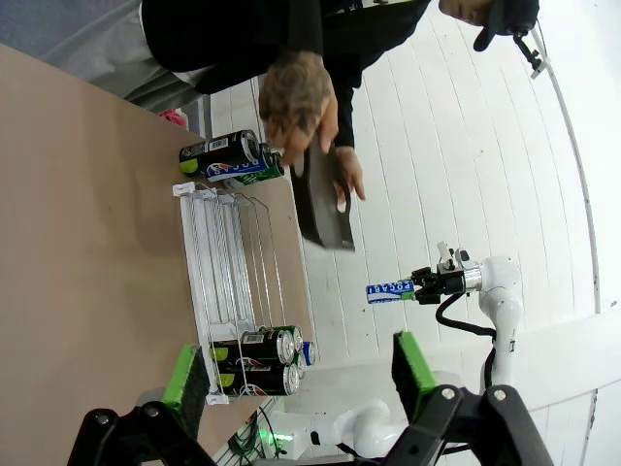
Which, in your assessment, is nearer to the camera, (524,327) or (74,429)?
(74,429)

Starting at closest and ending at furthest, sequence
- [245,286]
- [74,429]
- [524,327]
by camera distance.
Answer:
1. [74,429]
2. [245,286]
3. [524,327]

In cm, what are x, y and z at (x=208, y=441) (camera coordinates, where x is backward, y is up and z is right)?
(-51.3, -34.9, -17.3)

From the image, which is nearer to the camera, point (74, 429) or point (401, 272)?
point (74, 429)

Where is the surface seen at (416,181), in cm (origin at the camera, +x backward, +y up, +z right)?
(-205.3, 33.8, 65.1)

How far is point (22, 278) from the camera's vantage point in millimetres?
263

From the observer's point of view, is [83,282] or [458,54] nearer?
[83,282]

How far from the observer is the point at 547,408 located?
1782 mm

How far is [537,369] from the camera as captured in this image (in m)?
1.749

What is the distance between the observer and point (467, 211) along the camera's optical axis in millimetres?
1971

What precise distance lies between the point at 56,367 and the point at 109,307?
0.364 feet

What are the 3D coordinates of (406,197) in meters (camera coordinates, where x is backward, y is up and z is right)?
(-2.065, 0.237, 0.584)

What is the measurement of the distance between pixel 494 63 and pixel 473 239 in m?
1.219

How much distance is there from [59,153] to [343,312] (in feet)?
6.425

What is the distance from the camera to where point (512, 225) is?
1895 millimetres

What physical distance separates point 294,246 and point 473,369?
1.550 m

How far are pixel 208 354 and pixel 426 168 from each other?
183.5 centimetres

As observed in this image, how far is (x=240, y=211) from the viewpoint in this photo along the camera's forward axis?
802mm

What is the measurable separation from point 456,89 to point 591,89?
42.84 inches

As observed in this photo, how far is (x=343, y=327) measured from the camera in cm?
213.5

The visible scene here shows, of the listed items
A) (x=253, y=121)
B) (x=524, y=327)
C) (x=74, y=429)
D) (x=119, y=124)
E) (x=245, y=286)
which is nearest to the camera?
(x=74, y=429)

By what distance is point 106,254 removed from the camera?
0.388 m

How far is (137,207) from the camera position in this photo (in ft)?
1.505
